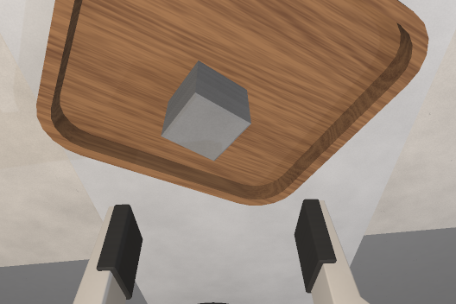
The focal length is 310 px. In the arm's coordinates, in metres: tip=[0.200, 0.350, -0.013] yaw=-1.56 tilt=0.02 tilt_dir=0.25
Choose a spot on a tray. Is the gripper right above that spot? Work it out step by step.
Tray: pixel (230, 22)
Going straight down, the gripper lands at: (218, 155)
Error right in the image: about 0.007 m
Error up in the image: about 0.055 m
Image right, in the arm's axes = (cos(yaw), sin(yaw)) = (cos(-1.56), sin(-1.56)) = (0.011, -1.000)
Image up, in the arm's axes = (-sin(yaw), cos(yaw)) = (1.000, 0.011)
Move = error right * image right + error up * image up = 0.007 * (0.011, -1.000) + 0.055 * (1.000, 0.011) = (0.055, -0.006) m
Goal = tip + move = (0.200, 0.350) + (0.055, -0.006) = (0.255, 0.344) m
Length of the move = sqrt(0.055^2 + (-0.006)^2) = 0.055 m
Lined up (within 0.02 m)? 0.055 >= 0.02, so no
